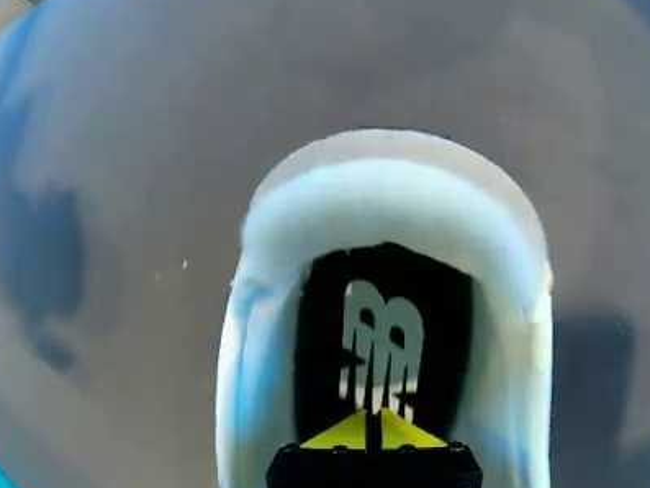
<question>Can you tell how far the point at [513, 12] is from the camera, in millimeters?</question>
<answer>157</answer>
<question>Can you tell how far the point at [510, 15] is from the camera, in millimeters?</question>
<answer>157</answer>
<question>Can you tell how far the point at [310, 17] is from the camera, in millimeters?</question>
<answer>179</answer>
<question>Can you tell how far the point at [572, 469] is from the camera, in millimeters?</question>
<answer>125</answer>
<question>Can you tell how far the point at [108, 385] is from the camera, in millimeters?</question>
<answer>182</answer>
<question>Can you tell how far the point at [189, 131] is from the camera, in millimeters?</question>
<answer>184</answer>
